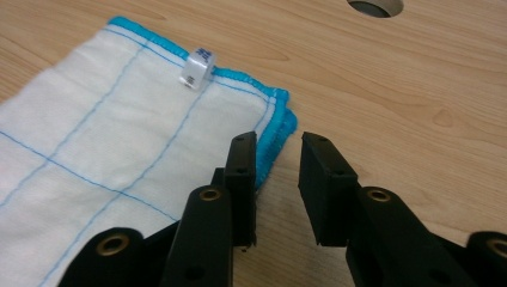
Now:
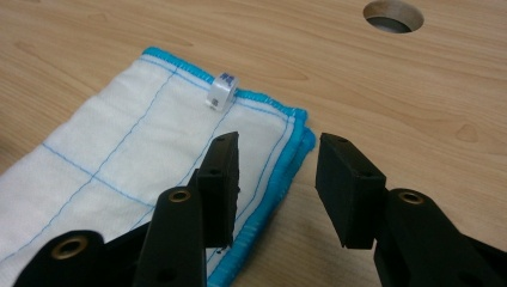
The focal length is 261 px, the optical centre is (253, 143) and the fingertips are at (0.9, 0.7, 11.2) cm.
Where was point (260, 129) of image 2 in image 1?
[239, 109]
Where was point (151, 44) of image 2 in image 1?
[117, 14]
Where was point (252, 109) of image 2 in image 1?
[231, 88]
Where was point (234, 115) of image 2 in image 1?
[212, 94]
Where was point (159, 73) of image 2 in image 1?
[127, 46]
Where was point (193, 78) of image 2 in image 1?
[165, 53]
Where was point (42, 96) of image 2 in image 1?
out of view
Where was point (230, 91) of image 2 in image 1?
[206, 69]
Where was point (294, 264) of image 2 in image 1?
[275, 251]
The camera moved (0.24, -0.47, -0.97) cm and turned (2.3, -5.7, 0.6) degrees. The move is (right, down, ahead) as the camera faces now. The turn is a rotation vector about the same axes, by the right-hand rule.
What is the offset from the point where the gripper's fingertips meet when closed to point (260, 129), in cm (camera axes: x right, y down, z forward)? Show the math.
Match in image 1: (239, 109)
Lens distortion: small
Without the rotation = (239, 109) rotated by (-2.3, 5.7, -0.6) degrees = (265, 120)
Shift in y = 120 − 129 = -9 px, too small to triangulate
Depth by eye ≈ 16.2 cm
Right of the camera = (x − centre x) × depth / focal length = (260 − 253) × 16.2 / 261 = 0.4 cm
Down from the camera = (y − centre y) × depth / focal length = (129 − 143) × 16.2 / 261 = -0.9 cm
Offset = (right, down, depth) − fingertips = (0.4, -0.9, 16.2) − (0.9, 0.7, 11.2) = (-0.5, -1.6, 5.0) cm
If I closed now, would that point be between the fingertips? no
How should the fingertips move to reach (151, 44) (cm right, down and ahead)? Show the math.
Match in image 1: (117, 14)
Lens distortion: small
Without the rotation = (117, 14) rotated by (-2.3, 5.7, -0.6) degrees = (149, 33)
Shift in y = 33 − 44 = -11 px
Pixels from centre = 33 − 143 = -110 px
Depth = (focal length × move down − pixels from centre × move ahead) / shift = (261 × (-0.47) − (-110) × (-0.97)) / (-11) = (-122.67 − 106.7) / (-11) = -229.37 / (-11) = 20.9 cm
Right of the camera = (x − centre x) × depth / focal length = (151 − 253) × 20.9 / 261 = -8.2 cm
Down from the camera = (y − centre y) × depth / focal length = (44 − 143) × 20.9 / 261 = -7.9 cm
Offset = (right, down, depth) − fingertips = (-8.2, -7.9, 20.9) − (0.9, 0.7, 11.2) = (-9.1, -8.6, 9.7) cm
If I closed now, would that point be between the fingertips? no
